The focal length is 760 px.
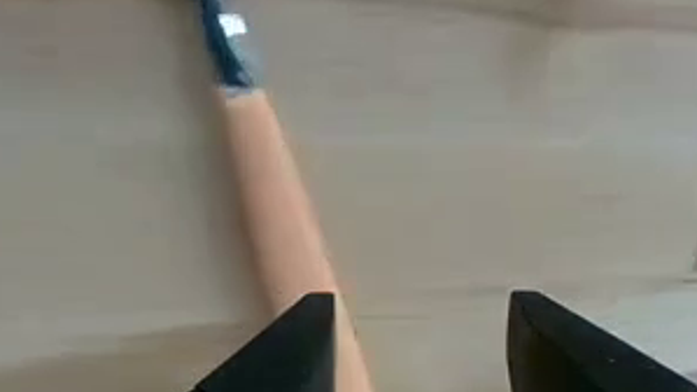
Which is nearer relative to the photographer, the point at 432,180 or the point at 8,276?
the point at 8,276

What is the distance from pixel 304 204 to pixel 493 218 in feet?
0.20

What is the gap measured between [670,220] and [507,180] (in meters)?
0.07

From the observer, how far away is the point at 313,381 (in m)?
0.08

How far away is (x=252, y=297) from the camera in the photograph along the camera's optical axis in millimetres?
198

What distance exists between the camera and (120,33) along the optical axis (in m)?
0.16

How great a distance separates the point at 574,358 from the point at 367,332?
0.14 meters

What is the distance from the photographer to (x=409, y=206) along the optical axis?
206 mm

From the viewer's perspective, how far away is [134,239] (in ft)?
0.59

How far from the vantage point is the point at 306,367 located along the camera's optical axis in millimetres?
80

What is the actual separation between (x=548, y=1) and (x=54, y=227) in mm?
133

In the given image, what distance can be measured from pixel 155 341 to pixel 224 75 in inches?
2.81

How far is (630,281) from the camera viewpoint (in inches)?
9.99

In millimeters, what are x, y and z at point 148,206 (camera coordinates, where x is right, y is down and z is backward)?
(-47, 2, -177)

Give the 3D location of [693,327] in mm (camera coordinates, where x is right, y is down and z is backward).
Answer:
(129, 49, -279)

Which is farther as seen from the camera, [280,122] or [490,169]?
[490,169]

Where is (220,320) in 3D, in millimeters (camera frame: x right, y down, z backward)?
(-33, 33, -198)

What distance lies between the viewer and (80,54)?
156 millimetres

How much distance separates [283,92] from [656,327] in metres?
0.17

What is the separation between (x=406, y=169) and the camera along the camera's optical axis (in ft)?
0.66

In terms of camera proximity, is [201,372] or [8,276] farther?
[201,372]
